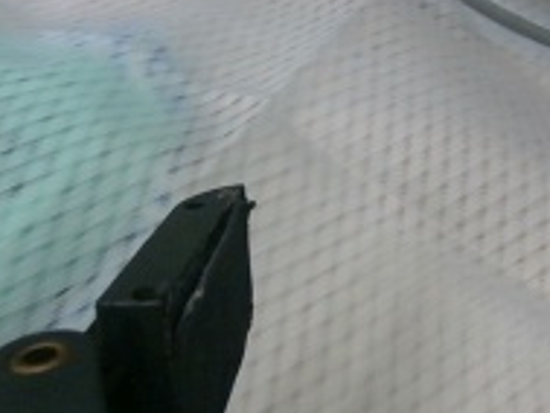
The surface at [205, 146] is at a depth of 20.7 centimetres.
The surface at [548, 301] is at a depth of 17.4 centimetres.
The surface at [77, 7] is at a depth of 25.5 centimetres.
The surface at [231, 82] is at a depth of 22.6 centimetres.
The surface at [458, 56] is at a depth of 23.4 centimetres.
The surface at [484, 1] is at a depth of 25.2 centimetres.
